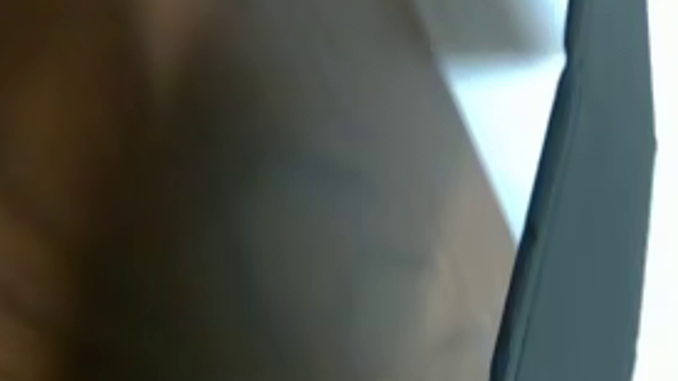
- the spot at pixel column 82, row 201 distance from lens: 157 millimeters
- the spot at pixel column 251, row 127–the spot at pixel column 330, row 134 distance: 46 millimeters
- depth to the spot at pixel column 478, row 347: 464 millimeters
- depth reading for the spot at pixel column 360, row 322: 297 millimeters
- far object the spot at pixel column 112, row 50 vs the spot at pixel column 330, row 134: the spot at pixel column 330, row 134
- farther object (the spot at pixel column 251, row 127 | the spot at pixel column 434, row 21): the spot at pixel column 434, row 21
